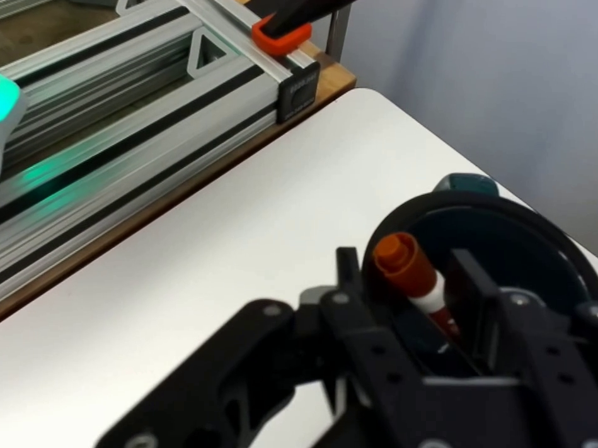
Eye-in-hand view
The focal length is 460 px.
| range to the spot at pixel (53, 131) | 0.293 m. |
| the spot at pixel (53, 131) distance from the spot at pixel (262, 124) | 0.129 m. |
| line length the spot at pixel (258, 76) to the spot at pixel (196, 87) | 0.040 m. |
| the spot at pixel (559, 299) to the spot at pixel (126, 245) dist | 0.227 m. |
